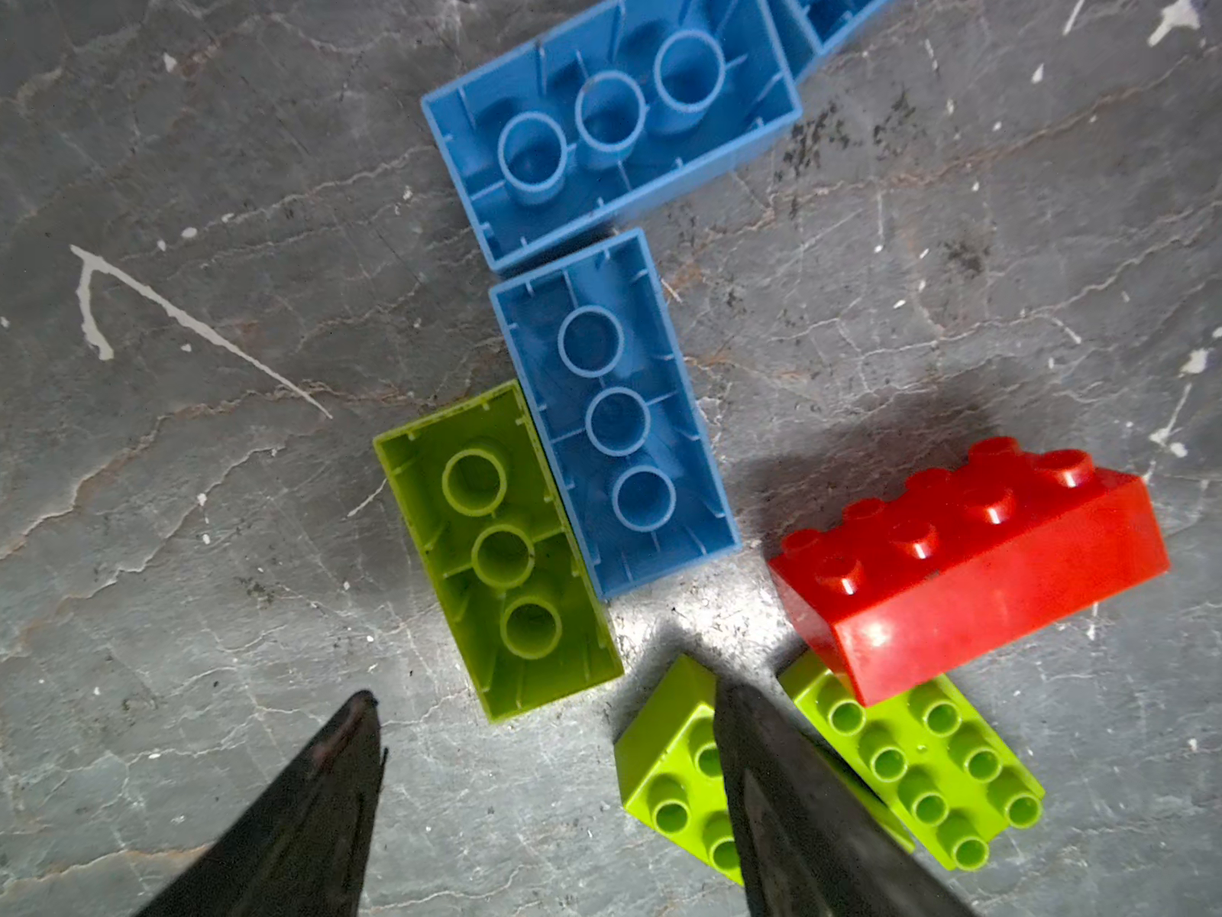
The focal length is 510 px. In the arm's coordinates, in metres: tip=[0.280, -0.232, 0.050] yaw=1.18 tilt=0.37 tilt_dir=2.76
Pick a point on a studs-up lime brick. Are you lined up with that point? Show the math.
Studs-up lime brick: at (670, 782)
Spot straight below the gripper: (549, 675)
Gap right in the image ≈ 0.028 m
Gap up in the image ≈ -0.026 m
Image right, in the arm's axes = (cos(yaw), sin(yaw)) = (cos(1.18), sin(1.18)) = (0.381, 0.925)
Image up, in the arm's axes = (-sin(yaw), cos(yaw)) = (-0.925, 0.381)
Move = gap right · image right + gap up · image up = 0.028 · (0.381, 0.925) + (-0.026) · (-0.925, 0.381) = (0.035, 0.016) m
Goal = tip + move = (0.280, -0.232) + (0.035, 0.016) = (0.315, -0.216) m
Length of the move = √(0.035² + 0.016²) = 0.038 m
Lined up (within 0.02 m)? 0.038 ≥ 0.02, so no
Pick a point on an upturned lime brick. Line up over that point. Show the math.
Upturned lime brick: at (496, 547)
Spot straight below the gripper: (549, 675)
Gap right in the image ≈ -0.011 m
Gap up in the image ≈ 0.026 m
Image right, in the arm's axes = (cos(yaw), sin(yaw)) = (cos(1.18), sin(1.18)) = (0.381, 0.925)
Image up, in the arm's axes = (-sin(yaw), cos(yaw)) = (-0.925, 0.381)
Move = gap right · image right + gap up · image up = -0.011 · (0.381, 0.925) + 0.026 · (-0.925, 0.381) = (-0.028, 0.000) m
Goal = tip + move = (0.280, -0.232) + (-0.028, 0.000) = (0.252, -0.232) m
Length of the move = √((-0.028)² + 0.000²) = 0.028 m
Lined up already (within 0.02 m)? 0.028 ≥ 0.02, so no
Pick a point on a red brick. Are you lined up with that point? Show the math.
Red brick: at (964, 556)
Spot straight below the gripper: (549, 675)
Gap right in the image ≈ 0.080 m
Gap up in the image ≈ 0.028 m
Image right, in the arm's axes = (cos(yaw), sin(yaw)) = (cos(1.18), sin(1.18)) = (0.381, 0.925)
Image up, in the arm's axes = (-sin(yaw), cos(yaw)) = (-0.925, 0.381)
Move = gap right · image right + gap up · image up = 0.080 · (0.381, 0.925) + 0.028 · (-0.925, 0.381) = (0.005, 0.085) m
Goal = tip + move = (0.280, -0.232) + (0.005, 0.085) = (0.285, -0.147) m
Length of the move = √(0.005² + 0.085²) = 0.085 m
Lined up (within 0.02 m)? 0.085 ≥ 0.02, so no
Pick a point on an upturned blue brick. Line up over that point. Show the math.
Upturned blue brick: at (614, 413)
Spot straight below the gripper: (549, 675)
Gap right in the image ≈ 0.015 m
Gap up in the image ≈ 0.054 m
Image right, in the arm's axes = (cos(yaw), sin(yaw)) = (cos(1.18), sin(1.18)) = (0.381, 0.925)
Image up, in the arm's axes = (-sin(yaw), cos(yaw)) = (-0.925, 0.381)
Move = gap right · image right + gap up · image up = 0.015 · (0.381, 0.925) + 0.054 · (-0.925, 0.381) = (-0.044, 0.034) m
Goal = tip + move = (0.280, -0.232) + (-0.044, 0.034) = (0.236, -0.198) m
Length of the move = √((-0.044)² + 0.034²) = 0.056 m
Lined up already (within 0.02 m)? 0.056 ≥ 0.02, so no
